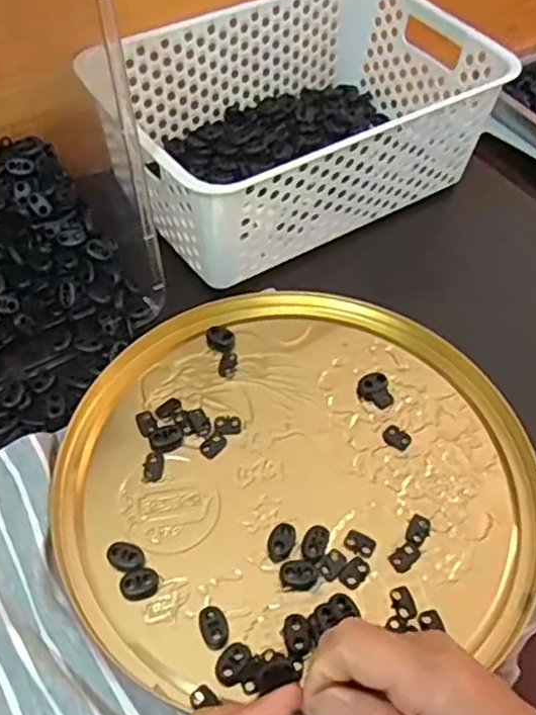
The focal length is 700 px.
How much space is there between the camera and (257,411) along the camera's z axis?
1.549 feet

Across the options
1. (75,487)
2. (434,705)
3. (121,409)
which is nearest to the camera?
(434,705)

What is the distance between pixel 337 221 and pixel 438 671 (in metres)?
0.371

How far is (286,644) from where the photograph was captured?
37.9cm

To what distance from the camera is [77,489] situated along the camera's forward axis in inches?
16.70

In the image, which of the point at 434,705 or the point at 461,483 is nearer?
the point at 434,705

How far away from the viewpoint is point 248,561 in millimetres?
409

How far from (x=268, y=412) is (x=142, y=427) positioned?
86 millimetres

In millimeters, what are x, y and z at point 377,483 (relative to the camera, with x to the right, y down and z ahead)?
(70, 81, 444)

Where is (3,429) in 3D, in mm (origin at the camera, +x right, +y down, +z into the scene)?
(-175, 48, 456)

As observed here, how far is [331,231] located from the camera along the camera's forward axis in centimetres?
56.7

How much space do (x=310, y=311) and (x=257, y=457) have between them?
0.129 m

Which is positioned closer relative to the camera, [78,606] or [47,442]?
[78,606]

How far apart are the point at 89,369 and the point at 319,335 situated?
0.550ft

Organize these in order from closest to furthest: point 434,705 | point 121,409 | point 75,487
1. point 434,705
2. point 75,487
3. point 121,409

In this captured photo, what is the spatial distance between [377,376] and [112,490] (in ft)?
0.643

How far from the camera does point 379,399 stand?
482mm

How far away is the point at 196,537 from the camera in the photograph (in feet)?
1.371

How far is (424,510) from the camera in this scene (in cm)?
43.4

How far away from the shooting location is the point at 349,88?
2.334 ft

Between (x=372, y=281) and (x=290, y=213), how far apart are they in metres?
0.160

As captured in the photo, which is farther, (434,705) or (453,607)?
(453,607)

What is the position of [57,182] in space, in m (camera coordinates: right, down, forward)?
(-0.160, -0.132, 0.524)
